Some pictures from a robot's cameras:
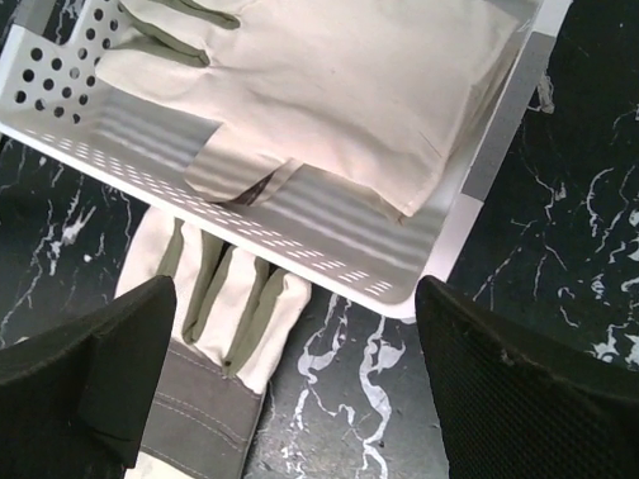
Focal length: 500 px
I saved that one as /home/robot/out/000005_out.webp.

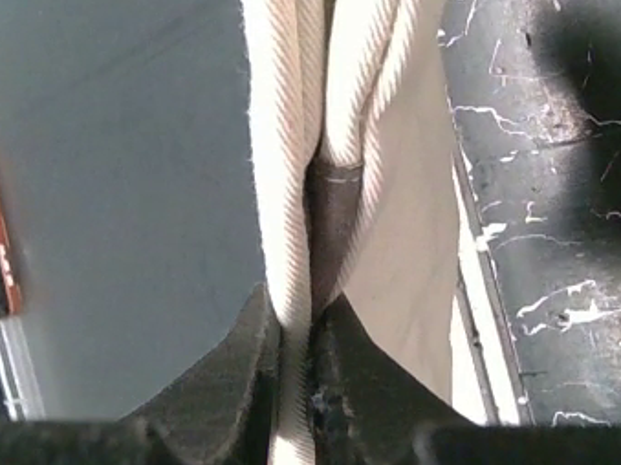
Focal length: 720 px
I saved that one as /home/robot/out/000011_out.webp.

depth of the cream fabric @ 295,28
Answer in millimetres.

95

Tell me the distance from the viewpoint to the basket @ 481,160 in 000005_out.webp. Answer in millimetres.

221

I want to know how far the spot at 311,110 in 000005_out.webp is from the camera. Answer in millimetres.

305

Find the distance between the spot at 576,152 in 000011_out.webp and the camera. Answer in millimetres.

315

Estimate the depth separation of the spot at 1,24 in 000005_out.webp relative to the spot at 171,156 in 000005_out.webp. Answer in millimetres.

54

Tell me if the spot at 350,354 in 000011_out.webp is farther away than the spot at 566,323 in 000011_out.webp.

No.

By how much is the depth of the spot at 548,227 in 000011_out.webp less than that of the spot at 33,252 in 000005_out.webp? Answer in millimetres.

54

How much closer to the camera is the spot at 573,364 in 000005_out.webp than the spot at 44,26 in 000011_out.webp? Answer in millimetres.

489

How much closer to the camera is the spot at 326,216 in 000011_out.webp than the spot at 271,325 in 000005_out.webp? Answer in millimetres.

197

